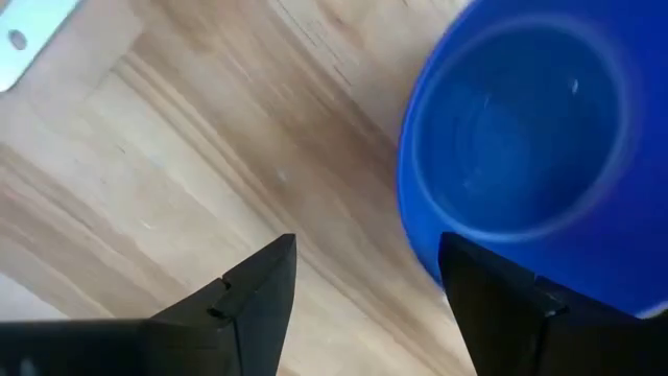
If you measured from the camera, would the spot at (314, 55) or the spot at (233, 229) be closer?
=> The spot at (314, 55)
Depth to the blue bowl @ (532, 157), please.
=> Roughly 14.4 centimeters
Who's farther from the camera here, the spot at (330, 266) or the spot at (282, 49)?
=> The spot at (330, 266)
